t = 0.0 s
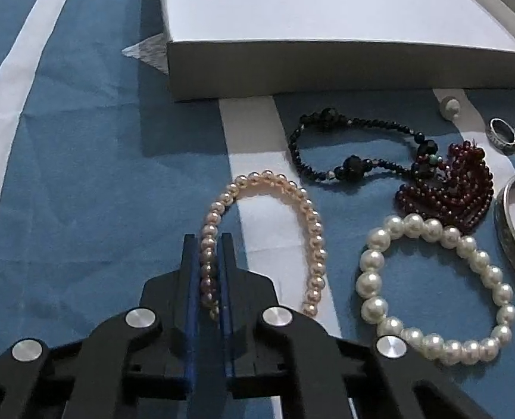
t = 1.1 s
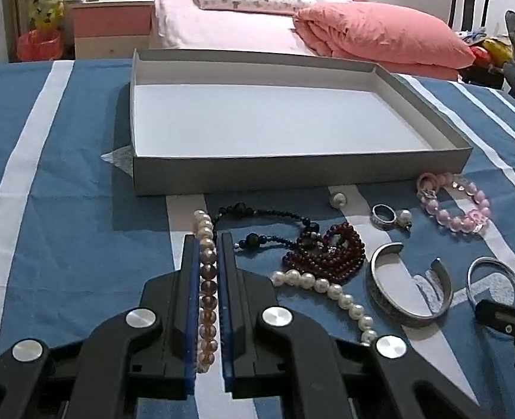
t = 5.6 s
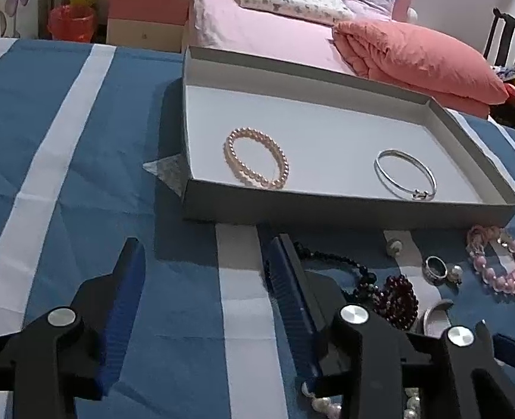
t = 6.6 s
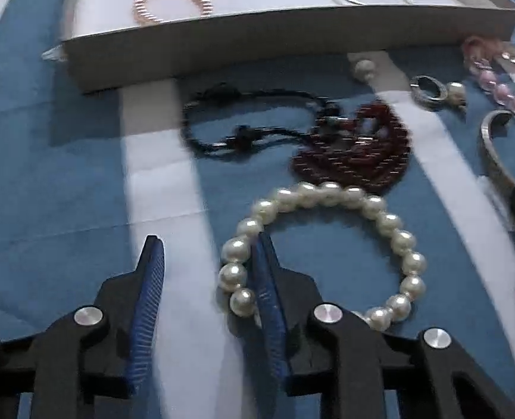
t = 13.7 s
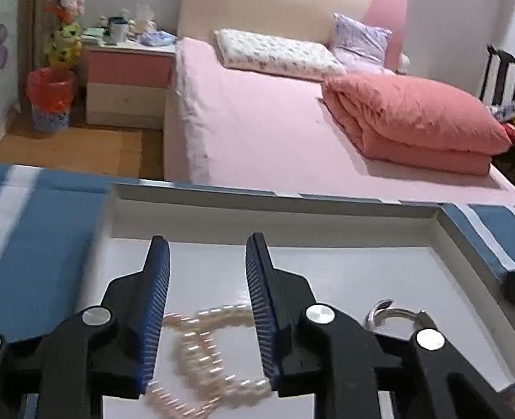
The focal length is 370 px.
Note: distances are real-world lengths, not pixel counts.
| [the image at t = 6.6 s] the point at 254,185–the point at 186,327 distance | 6 centimetres. |
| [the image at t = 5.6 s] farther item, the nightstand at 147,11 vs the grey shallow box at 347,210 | The nightstand. |
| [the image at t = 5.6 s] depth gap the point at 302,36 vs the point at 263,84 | 113 centimetres. |
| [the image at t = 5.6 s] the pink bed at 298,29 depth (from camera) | 158 centimetres. |
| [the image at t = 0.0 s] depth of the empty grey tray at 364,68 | 17 centimetres. |
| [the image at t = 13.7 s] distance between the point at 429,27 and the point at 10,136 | 281 centimetres. |
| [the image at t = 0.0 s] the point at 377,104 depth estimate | 18 centimetres. |
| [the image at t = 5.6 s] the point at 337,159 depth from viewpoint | 32 centimetres. |
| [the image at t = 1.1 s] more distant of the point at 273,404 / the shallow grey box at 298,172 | The shallow grey box at 298,172. |
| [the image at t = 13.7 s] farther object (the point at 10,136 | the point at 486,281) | The point at 10,136. |
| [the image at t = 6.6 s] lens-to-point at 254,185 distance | 15 centimetres. |
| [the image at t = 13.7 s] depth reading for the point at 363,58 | 204 centimetres. |
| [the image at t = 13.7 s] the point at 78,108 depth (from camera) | 182 centimetres. |
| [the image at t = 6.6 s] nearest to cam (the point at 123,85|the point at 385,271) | The point at 385,271. |
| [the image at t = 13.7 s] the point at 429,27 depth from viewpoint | 224 centimetres. |
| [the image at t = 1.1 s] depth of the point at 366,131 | 38 centimetres. |
